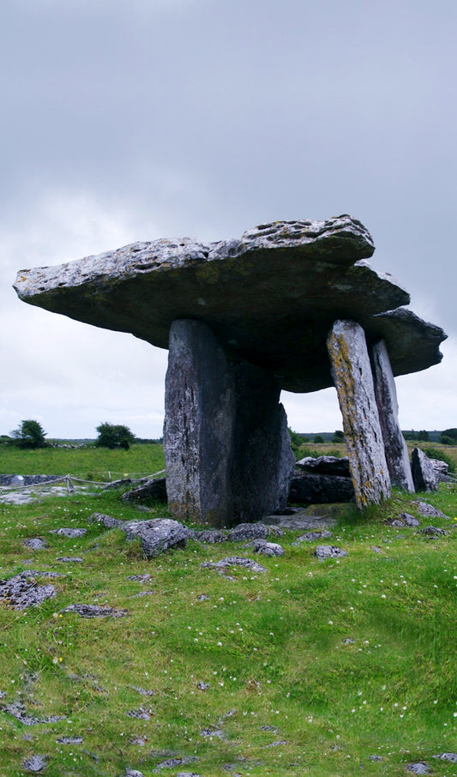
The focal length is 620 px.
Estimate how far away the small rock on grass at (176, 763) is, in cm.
494.9
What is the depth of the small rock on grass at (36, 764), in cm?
473.4
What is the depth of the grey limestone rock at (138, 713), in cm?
568.0
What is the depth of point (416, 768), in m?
4.688
